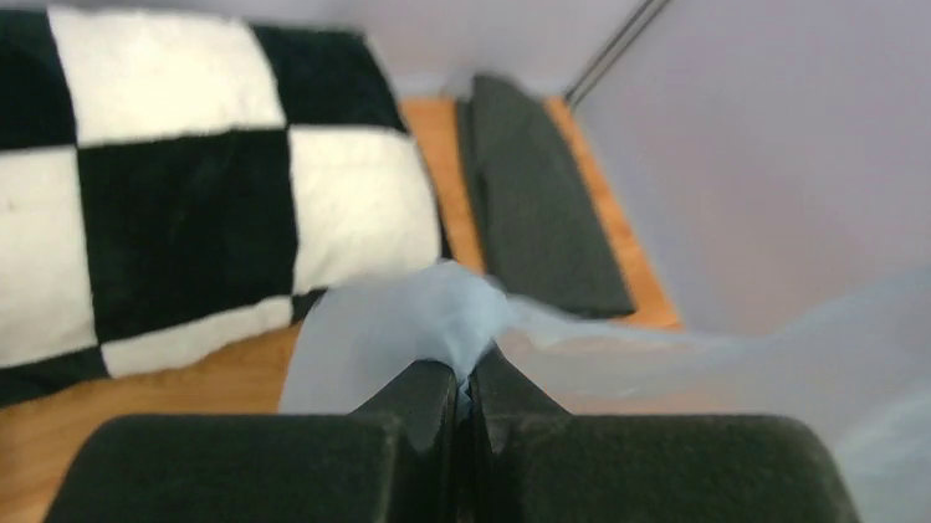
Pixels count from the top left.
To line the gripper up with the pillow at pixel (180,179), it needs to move 8.4 in left.
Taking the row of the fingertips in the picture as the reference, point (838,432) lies below it.
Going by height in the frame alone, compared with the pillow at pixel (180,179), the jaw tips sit lower.
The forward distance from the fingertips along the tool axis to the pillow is 8.3 in.
